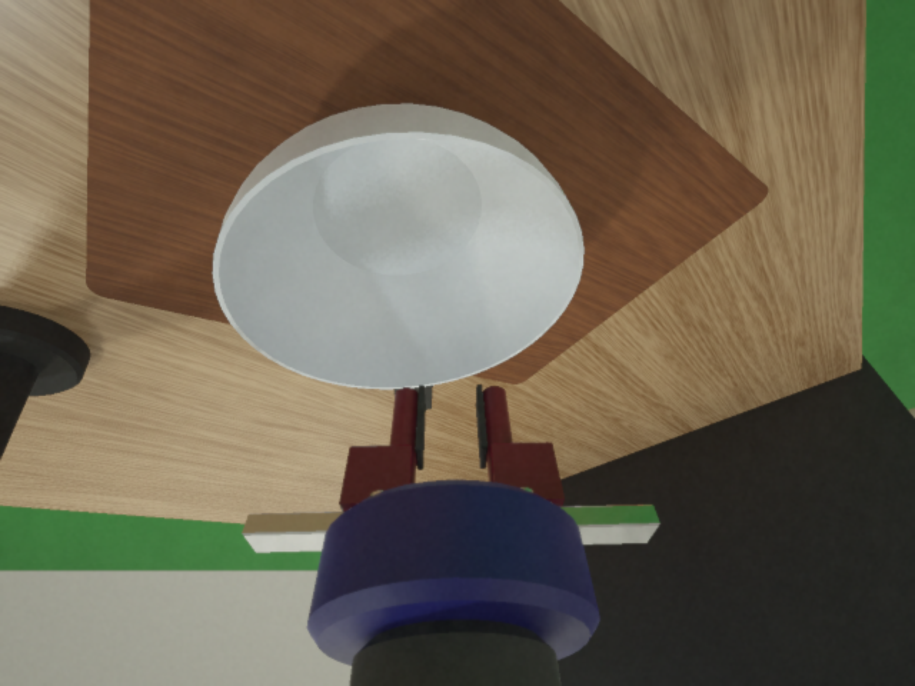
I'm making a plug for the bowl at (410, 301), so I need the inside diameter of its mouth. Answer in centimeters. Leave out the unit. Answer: 17.9
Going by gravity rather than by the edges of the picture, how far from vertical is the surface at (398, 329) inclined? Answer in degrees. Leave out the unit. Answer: 34
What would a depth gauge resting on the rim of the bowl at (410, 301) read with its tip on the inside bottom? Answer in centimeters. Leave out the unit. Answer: 6.9
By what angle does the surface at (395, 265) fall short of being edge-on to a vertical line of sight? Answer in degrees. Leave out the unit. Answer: 90
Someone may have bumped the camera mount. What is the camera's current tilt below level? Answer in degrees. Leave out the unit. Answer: 34
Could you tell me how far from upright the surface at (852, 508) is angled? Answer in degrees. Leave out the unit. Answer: 0
